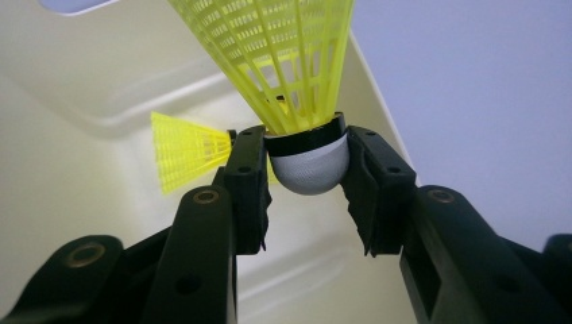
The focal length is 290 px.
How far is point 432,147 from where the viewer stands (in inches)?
10.78

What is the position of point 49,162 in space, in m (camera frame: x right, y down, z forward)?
(-0.202, 0.000, 0.248)

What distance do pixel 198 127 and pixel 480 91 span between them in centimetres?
26.5

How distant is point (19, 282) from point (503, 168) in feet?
1.434

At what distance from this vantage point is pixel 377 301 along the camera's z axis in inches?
10.01

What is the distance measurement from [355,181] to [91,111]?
247 millimetres

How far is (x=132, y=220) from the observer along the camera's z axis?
247mm

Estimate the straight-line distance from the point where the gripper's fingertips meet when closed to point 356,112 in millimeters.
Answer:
180

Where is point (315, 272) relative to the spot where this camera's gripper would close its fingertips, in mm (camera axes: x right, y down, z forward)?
(20, 99, 144)

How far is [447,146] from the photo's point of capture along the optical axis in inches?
10.82

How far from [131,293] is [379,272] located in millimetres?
238

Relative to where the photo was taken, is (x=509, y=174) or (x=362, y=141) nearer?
(x=362, y=141)

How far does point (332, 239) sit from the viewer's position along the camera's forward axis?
256 millimetres

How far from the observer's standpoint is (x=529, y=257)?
0.214 feet

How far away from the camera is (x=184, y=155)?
0.206 m

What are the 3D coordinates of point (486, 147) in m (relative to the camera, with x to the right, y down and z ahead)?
(0.191, -0.014, 0.277)

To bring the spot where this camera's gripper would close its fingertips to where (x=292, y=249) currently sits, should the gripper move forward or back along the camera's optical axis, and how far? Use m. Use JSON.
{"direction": "forward", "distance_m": 0.145}

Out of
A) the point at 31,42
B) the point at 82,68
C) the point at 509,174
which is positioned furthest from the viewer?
the point at 509,174

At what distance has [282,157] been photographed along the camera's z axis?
98 millimetres

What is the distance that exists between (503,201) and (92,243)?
1.069 ft

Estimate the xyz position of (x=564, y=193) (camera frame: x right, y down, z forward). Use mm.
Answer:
(266, 30, 278)

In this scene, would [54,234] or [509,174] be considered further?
[509,174]

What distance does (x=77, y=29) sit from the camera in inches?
7.36

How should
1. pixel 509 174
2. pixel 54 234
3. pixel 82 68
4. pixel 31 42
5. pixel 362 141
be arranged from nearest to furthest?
pixel 362 141, pixel 31 42, pixel 82 68, pixel 54 234, pixel 509 174

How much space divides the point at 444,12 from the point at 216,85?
233 millimetres

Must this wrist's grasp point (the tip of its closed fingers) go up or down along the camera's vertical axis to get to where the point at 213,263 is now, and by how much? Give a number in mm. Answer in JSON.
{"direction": "down", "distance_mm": 24}

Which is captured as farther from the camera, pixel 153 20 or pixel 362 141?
pixel 153 20
